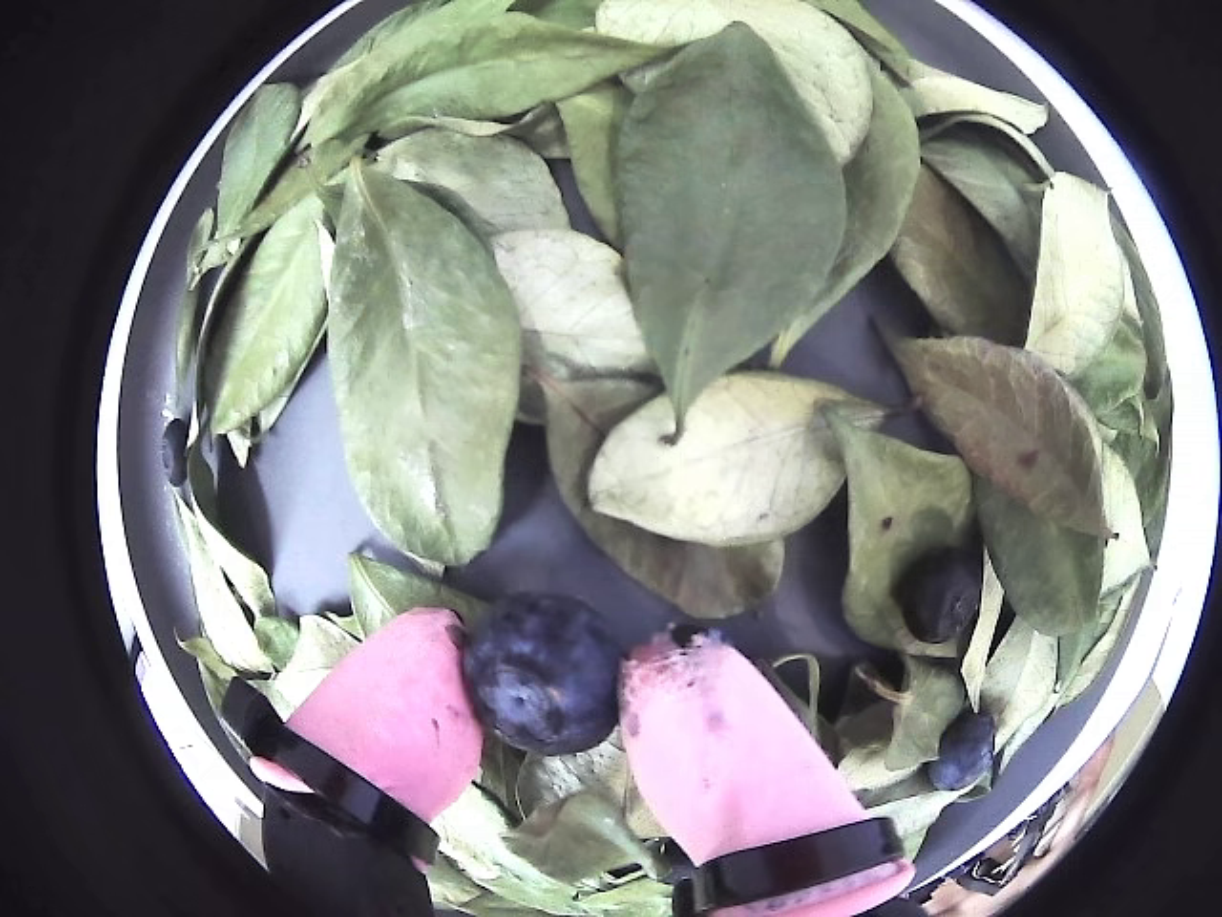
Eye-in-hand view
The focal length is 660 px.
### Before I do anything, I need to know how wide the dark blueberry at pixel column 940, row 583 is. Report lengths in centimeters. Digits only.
1.3

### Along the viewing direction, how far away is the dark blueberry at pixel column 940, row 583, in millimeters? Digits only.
103

